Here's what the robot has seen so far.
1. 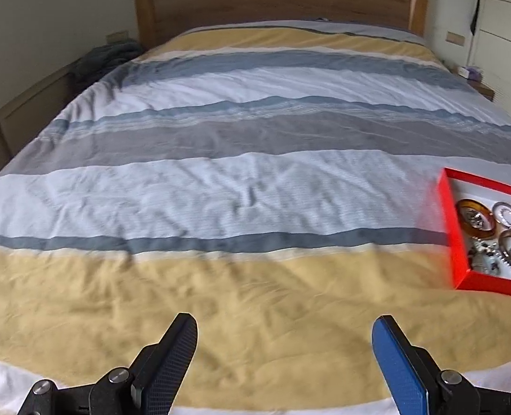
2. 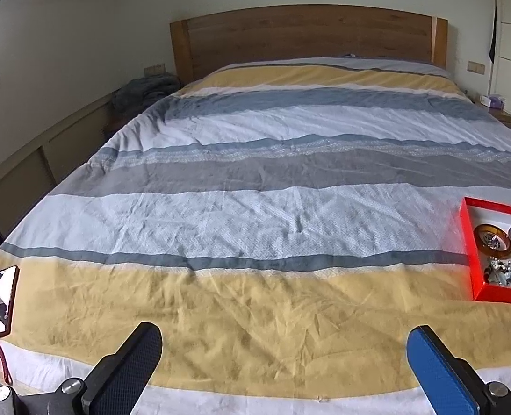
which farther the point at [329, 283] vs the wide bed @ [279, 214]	the wide bed @ [279, 214]
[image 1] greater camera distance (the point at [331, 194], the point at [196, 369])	the point at [331, 194]
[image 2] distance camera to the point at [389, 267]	342 mm
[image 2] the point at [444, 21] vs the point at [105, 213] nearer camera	the point at [105, 213]
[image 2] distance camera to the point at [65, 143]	1343 mm
